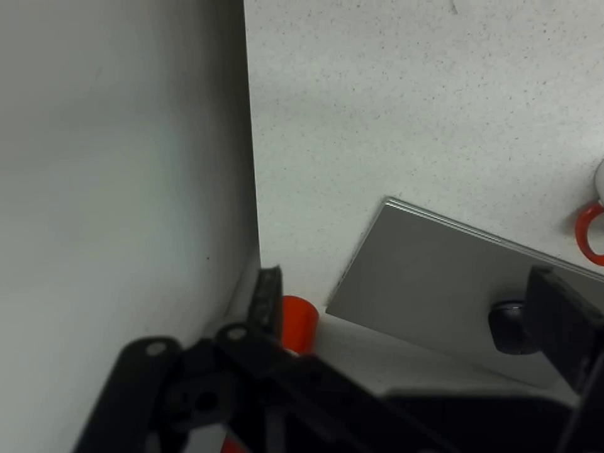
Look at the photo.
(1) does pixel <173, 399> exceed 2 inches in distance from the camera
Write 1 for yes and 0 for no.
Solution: 1
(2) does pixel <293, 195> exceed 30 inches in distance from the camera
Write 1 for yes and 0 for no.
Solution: 0
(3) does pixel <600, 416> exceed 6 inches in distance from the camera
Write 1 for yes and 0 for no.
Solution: 0
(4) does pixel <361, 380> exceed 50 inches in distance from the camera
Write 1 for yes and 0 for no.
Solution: 0
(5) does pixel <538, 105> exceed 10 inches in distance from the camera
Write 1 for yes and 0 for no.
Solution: 1
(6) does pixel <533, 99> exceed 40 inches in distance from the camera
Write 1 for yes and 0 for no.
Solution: 0
